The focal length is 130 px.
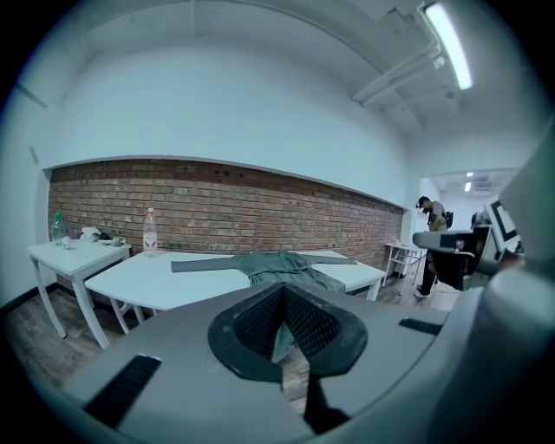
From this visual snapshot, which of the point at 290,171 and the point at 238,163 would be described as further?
the point at 290,171

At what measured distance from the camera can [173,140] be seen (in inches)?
26.39

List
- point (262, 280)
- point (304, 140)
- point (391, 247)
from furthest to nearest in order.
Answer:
point (391, 247), point (304, 140), point (262, 280)

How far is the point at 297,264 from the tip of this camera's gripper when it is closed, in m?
0.709

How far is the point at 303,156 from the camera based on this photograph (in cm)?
103.6

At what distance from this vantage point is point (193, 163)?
2.810 feet

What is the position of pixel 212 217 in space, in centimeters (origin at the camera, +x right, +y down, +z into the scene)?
(-51.5, -2.8, 94.0)

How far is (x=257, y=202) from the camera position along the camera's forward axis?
1062mm

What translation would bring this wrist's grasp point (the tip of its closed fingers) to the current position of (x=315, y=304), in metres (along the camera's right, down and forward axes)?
(0.013, -0.002, -0.040)

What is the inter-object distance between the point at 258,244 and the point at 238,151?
75.1cm

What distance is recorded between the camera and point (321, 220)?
130.1cm

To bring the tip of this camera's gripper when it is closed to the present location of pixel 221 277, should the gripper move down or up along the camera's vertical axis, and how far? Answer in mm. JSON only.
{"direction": "down", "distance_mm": 226}

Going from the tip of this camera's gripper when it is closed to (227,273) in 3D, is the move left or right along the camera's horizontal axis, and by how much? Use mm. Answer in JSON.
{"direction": "left", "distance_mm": 281}

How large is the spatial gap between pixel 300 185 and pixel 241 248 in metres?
0.774

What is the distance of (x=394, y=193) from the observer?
1658mm

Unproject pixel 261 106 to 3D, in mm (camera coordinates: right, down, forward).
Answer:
(-152, -949, 869)

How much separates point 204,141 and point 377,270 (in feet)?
4.918

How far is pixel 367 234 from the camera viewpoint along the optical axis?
5.293 feet

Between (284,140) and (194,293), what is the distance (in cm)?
115.3

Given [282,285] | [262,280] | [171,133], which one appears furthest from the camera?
[171,133]

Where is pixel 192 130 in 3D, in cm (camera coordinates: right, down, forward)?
(-62.1, -64.1, 71.2)

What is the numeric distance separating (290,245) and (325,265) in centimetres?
42.0

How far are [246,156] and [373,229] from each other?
6.169 feet

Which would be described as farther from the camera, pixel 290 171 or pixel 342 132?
pixel 342 132

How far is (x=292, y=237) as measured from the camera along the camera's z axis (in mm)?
1193

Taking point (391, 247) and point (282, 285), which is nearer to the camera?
point (282, 285)

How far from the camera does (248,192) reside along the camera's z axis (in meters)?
1.027
